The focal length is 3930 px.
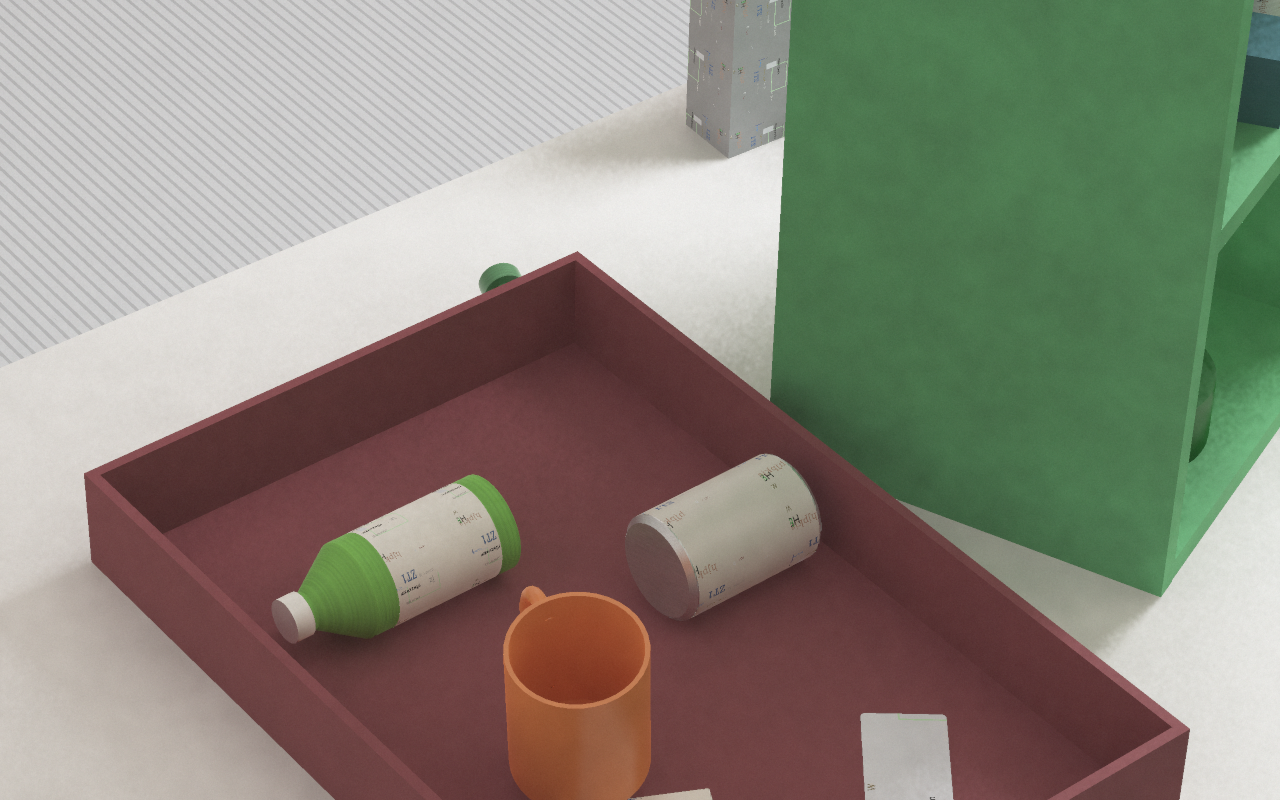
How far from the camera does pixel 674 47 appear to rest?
4588mm

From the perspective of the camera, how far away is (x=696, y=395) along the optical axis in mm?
2648

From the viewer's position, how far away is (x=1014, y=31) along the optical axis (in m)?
2.368

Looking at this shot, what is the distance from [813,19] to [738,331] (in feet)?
1.254

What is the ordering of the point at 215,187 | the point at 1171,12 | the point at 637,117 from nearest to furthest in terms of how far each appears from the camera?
the point at 1171,12, the point at 637,117, the point at 215,187

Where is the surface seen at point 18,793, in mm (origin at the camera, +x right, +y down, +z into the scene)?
(-379, 240, 2396)

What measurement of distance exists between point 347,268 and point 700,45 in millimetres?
318

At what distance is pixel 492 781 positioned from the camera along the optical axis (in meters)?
2.409

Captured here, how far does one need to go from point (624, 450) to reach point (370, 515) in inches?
7.20

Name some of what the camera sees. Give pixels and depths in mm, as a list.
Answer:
- mug [577, 669]: 2387 mm

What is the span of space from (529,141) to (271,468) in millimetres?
1849

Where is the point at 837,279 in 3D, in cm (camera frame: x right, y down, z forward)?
(12.8, -7.8, 255.0)

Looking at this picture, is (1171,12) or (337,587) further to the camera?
(337,587)

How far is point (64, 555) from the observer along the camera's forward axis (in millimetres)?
2569

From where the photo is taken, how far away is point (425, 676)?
97.68 inches

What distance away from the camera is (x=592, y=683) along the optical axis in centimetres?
239.6

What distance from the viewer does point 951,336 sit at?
99.50 inches

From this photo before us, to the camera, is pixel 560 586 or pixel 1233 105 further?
pixel 560 586
